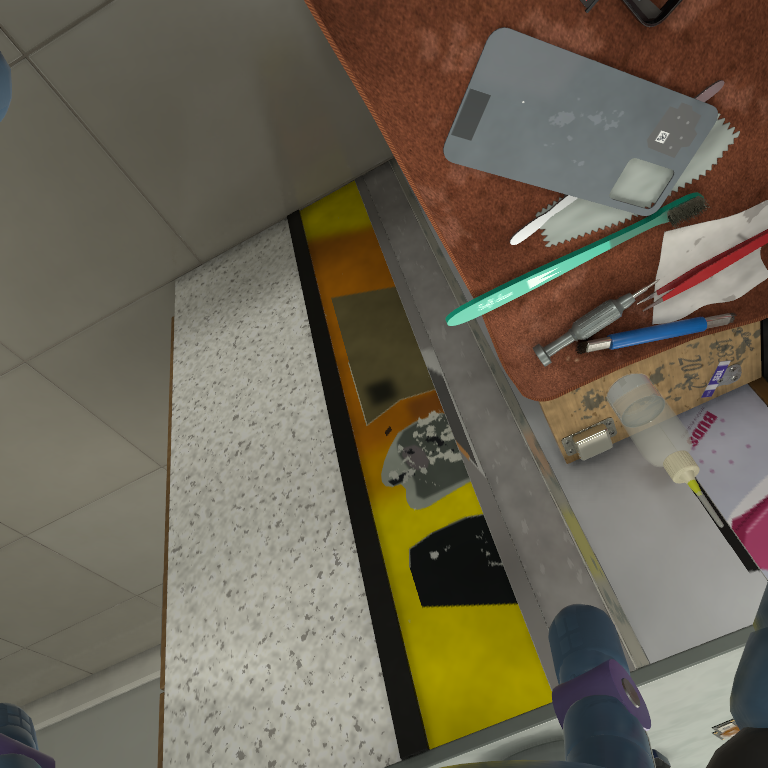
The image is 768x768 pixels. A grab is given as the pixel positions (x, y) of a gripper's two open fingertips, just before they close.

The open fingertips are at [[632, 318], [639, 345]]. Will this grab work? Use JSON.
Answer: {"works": true}

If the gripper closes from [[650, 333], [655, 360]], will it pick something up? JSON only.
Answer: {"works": false, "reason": "finger_hits_object"}

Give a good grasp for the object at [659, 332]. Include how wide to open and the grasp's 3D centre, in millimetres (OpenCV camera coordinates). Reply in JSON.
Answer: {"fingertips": [[650, 343], [658, 312]], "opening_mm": 31, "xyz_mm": [212, -44, 512]}

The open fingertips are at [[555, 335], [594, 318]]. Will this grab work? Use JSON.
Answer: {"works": false, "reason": "too_narrow"}

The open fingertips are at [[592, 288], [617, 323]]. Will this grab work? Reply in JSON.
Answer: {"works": true}

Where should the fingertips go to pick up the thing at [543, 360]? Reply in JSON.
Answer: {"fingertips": [[559, 302], [578, 353]]}

